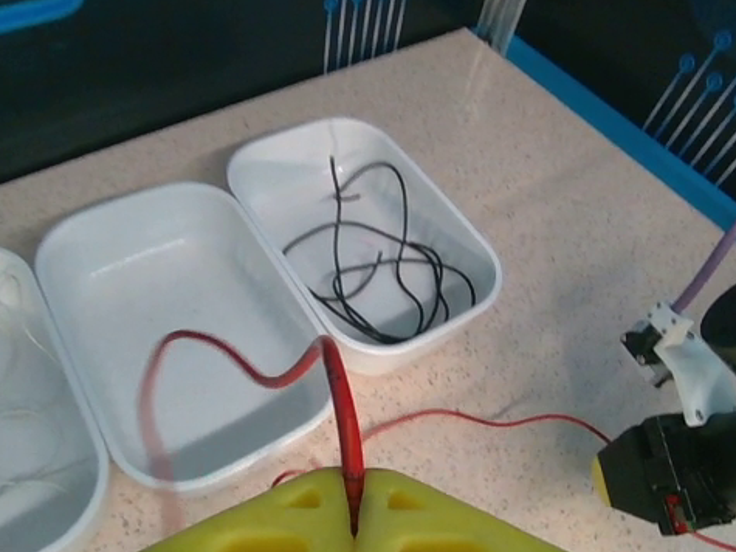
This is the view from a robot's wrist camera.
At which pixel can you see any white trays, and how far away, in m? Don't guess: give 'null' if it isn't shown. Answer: <185, 424>, 0.445 meters
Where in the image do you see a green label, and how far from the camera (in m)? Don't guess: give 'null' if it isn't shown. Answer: null
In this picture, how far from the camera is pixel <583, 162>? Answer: approx. 0.699 meters
